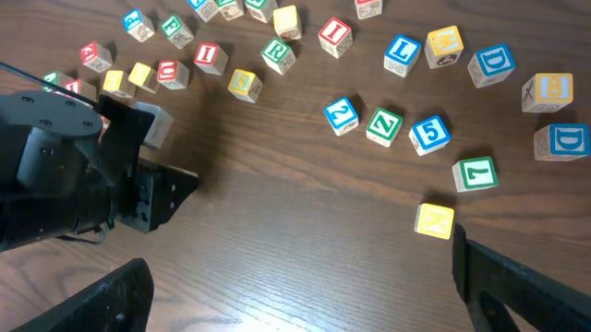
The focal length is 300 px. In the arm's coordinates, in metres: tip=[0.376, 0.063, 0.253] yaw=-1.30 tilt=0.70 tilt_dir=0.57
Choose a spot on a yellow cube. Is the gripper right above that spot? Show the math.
Yellow cube: pixel (434, 221)
Going straight down, the gripper lands at: (349, 246)
Error right in the picture ≈ 0.087 m
Error up in the picture ≈ 0.026 m
Picture right, in the arm's axes = (cos(yaw), sin(yaw)) = (cos(-1.30), sin(-1.30)) = (0.267, -0.964)
Picture up, in the arm's axes = (-sin(yaw), cos(yaw)) = (0.964, 0.267)
Move = error right × picture right + error up × picture up = 0.087 × (0.267, -0.964) + 0.026 × (0.964, 0.267) = (0.048, -0.077) m
Target = tip + move = (0.376, 0.063) + (0.048, -0.077) = (0.424, -0.014) m
Distance to move = √(0.048² + (-0.077)²) = 0.091 m
Lined up (within 0.02 m)? 0.091 ≥ 0.02, so no
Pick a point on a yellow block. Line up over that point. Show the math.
Yellow block: pixel (446, 42)
Going straight down, the gripper lands at: (349, 246)
Error right in the picture ≈ 0.116 m
Error up in the picture ≈ 0.217 m
Picture right, in the arm's axes = (cos(yaw), sin(yaw)) = (cos(-1.30), sin(-1.30)) = (0.267, -0.964)
Picture up, in the arm's axes = (-sin(yaw), cos(yaw)) = (0.964, 0.267)
Move = error right × picture right + error up × picture up = 0.116 × (0.267, -0.964) + 0.217 × (0.964, 0.267) = (0.240, -0.054) m
Target = tip + move = (0.376, 0.063) + (0.240, -0.054) = (0.616, 0.009) m
Distance to move = √(0.240² + (-0.054)²) = 0.246 m
Lined up already (within 0.02 m)? 0.246 ≥ 0.02, so no
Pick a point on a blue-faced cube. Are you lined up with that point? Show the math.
Blue-faced cube: pixel (429, 135)
Going straight down, the gripper lands at: (349, 246)
Error right in the picture ≈ 0.090 m
Error up in the picture ≈ 0.114 m
Picture right, in the arm's axes = (cos(yaw), sin(yaw)) = (cos(-1.30), sin(-1.30)) = (0.267, -0.964)
Picture up, in the arm's axes = (-sin(yaw), cos(yaw)) = (0.964, 0.267)
Move = error right × picture right + error up × picture up = 0.090 × (0.267, -0.964) + 0.114 × (0.964, 0.267) = (0.134, -0.056) m
Target = tip + move = (0.376, 0.063) + (0.134, -0.056) = (0.510, 0.007) m
Distance to move = √(0.134² + (-0.056)²) = 0.145 m
Lined up (within 0.02 m)? 0.145 ≥ 0.02, so no
